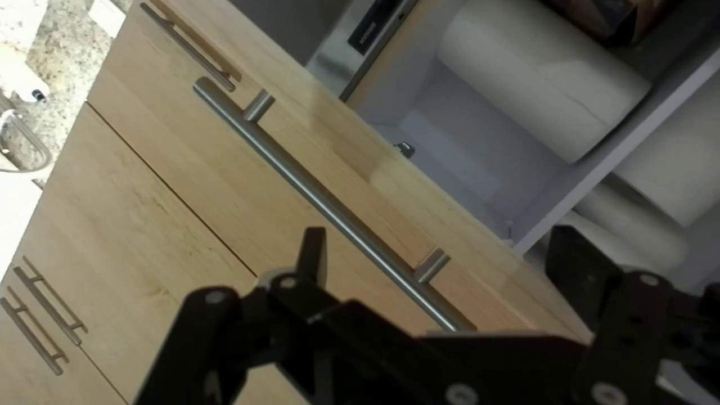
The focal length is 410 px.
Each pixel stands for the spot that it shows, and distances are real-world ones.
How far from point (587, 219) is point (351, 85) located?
381mm

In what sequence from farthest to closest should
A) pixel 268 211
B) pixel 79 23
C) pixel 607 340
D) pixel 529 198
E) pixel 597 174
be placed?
pixel 79 23 → pixel 529 198 → pixel 268 211 → pixel 597 174 → pixel 607 340

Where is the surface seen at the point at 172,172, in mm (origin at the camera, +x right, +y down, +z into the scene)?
(-292, -47, 636)

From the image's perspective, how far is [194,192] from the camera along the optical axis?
626mm

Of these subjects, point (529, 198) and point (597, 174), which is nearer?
point (597, 174)

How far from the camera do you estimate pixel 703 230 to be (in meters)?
0.596

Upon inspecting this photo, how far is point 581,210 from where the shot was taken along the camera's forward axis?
23.15 inches

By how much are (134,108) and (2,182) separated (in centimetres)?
78.5

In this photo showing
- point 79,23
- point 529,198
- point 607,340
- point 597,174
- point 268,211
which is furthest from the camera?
point 79,23

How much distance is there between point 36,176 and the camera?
1.123m

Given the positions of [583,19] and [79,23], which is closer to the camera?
[583,19]

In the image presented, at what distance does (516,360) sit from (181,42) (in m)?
0.619

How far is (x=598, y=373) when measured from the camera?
74 millimetres

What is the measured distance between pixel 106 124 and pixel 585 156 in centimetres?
73.5

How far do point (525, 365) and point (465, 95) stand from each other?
0.687 metres

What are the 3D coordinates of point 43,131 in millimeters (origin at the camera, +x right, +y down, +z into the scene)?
(-925, -208, 1198)

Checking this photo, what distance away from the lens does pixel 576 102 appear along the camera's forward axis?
1.743ft

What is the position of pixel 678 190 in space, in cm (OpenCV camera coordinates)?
(39.9, -1.7, 52.1)

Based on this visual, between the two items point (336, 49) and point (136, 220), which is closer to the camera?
point (336, 49)

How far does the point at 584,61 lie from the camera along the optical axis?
53.4 cm

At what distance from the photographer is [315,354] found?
0.319 feet

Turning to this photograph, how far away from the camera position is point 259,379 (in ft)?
2.054

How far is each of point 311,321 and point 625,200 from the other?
0.609 m
